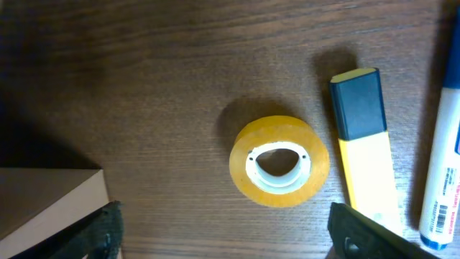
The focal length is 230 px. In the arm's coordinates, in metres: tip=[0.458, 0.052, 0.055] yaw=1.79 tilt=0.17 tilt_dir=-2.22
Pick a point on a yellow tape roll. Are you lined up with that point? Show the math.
Yellow tape roll: pixel (275, 132)
Spot straight below the gripper: (236, 165)
Offset right in the picture ≈ 0.021 m
Offset up in the picture ≈ 0.021 m
Picture right, in the arm's axes = (cos(yaw), sin(yaw)) = (cos(1.79), sin(1.79)) = (-0.217, 0.976)
Picture up, in the arm's axes = (-sin(yaw), cos(yaw)) = (-0.976, -0.217)
Move = offset right * picture right + offset up * picture up = 0.021 * (-0.217, 0.976) + 0.021 * (-0.976, -0.217) = (-0.025, 0.016) m
New position = tip + move = (0.458, 0.052) + (-0.025, 0.016) = (0.433, 0.068) m
Distance to move = sqrt((-0.025)^2 + 0.016^2) = 0.030 m
Lined up (within 0.02 m)? 0.030 >= 0.02, so no
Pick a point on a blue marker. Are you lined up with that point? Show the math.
Blue marker: pixel (440, 209)
Spot straight below the gripper: (236, 165)
Offset right in the picture ≈ 0.120 m
Offset up in the picture ≈ -0.025 m
Picture right, in the arm's axes = (cos(yaw), sin(yaw)) = (cos(1.79), sin(1.79)) = (-0.217, 0.976)
Picture up, in the arm's axes = (-sin(yaw), cos(yaw)) = (-0.976, -0.217)
Move = offset right * picture right + offset up * picture up = 0.120 * (-0.217, 0.976) + (-0.025) * (-0.976, -0.217) = (-0.002, 0.123) m
New position = tip + move = (0.458, 0.052) + (-0.002, 0.123) = (0.456, 0.175) m
Distance to move = sqrt((-0.002)^2 + 0.123^2) = 0.123 m
Lined up (within 0.02 m)? 0.123 >= 0.02, so no
